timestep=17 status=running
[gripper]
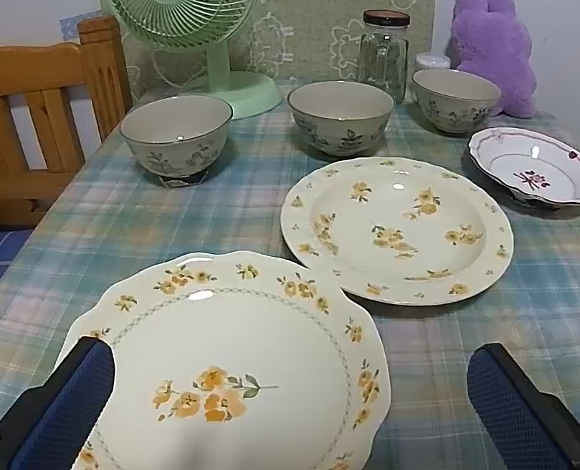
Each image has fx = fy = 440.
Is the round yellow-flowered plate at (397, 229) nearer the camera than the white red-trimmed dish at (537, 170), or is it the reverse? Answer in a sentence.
That's the round yellow-flowered plate.
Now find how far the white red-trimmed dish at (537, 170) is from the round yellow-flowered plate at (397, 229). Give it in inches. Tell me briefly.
Estimated: 9 in.
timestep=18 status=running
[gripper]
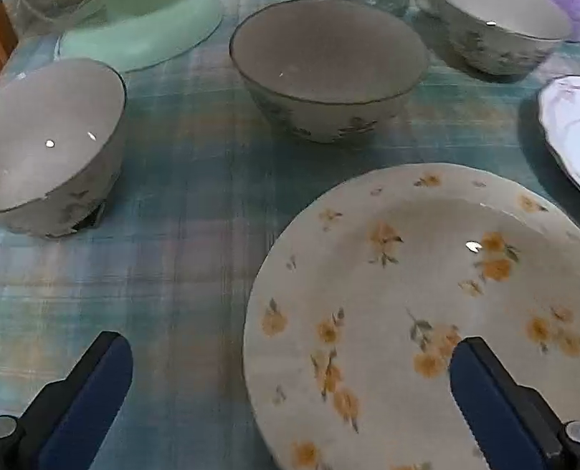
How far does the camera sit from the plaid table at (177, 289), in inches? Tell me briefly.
9 in from the camera.
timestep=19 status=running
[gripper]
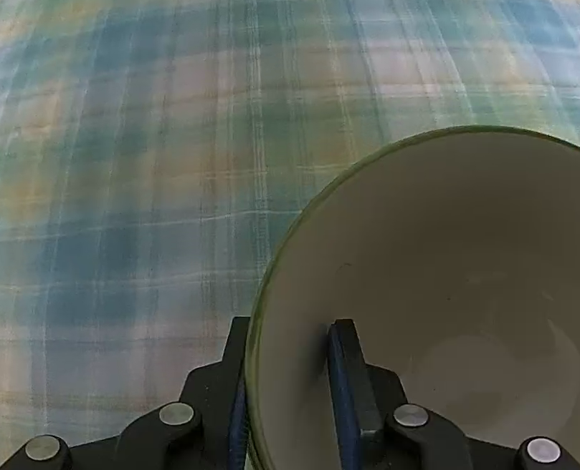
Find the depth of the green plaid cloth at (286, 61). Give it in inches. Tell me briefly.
About 10 in from the camera.
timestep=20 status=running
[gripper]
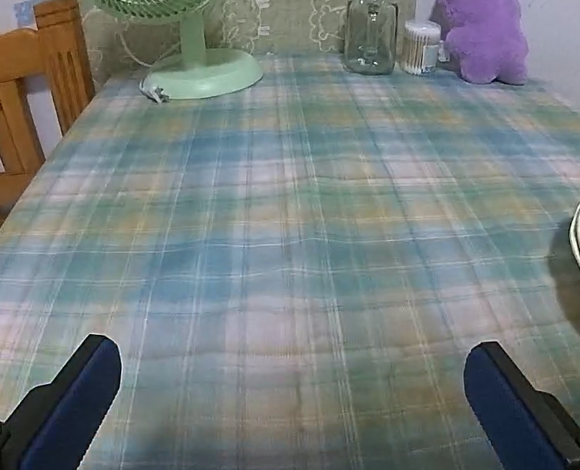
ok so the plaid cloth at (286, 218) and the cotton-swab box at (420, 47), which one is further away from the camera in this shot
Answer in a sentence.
The cotton-swab box lies farther out.
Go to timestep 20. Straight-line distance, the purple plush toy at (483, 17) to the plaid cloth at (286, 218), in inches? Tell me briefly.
Roughly 19 in in a straight line.
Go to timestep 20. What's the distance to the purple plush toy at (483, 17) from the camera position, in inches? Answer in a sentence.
It's 22 in away.
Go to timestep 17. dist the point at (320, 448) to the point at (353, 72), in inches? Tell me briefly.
Somewhere around 26 in.
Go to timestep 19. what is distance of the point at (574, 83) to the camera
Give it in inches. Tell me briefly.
Close to 10 in.
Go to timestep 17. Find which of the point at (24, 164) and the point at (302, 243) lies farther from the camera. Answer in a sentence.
That's the point at (24, 164).
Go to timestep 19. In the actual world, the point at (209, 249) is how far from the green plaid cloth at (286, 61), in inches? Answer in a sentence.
I get 5 in.
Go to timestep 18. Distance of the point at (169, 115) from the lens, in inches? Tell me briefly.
13 in from the camera.
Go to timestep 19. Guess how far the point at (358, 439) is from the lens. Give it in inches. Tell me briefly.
Approximately 3 in.
